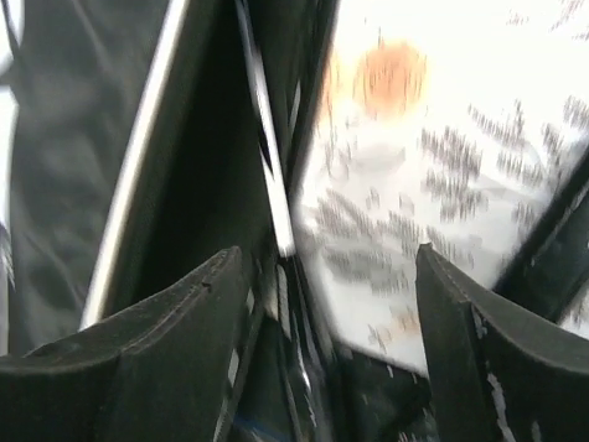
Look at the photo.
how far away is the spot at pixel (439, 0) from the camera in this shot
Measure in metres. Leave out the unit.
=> 0.164
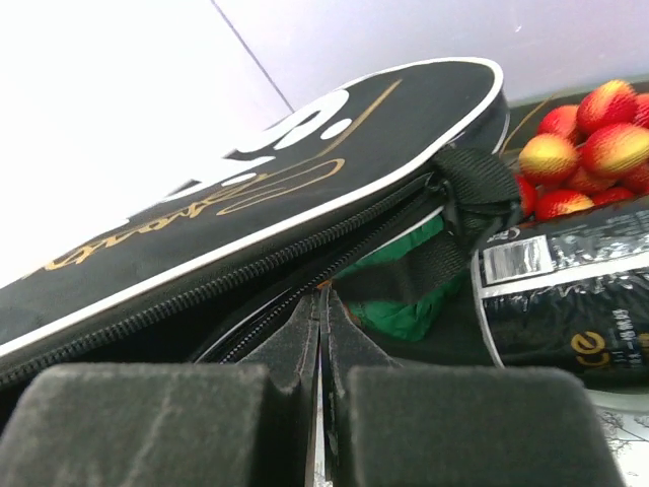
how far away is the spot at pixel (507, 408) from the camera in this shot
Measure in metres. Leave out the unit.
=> 0.032
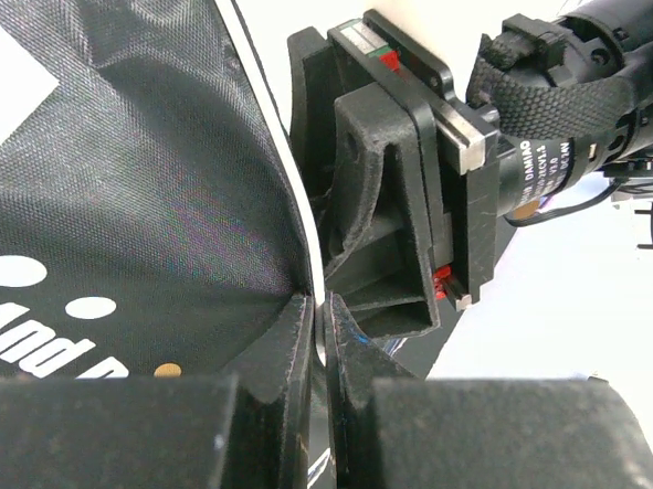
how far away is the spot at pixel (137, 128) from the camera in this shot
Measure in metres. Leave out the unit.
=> 0.110
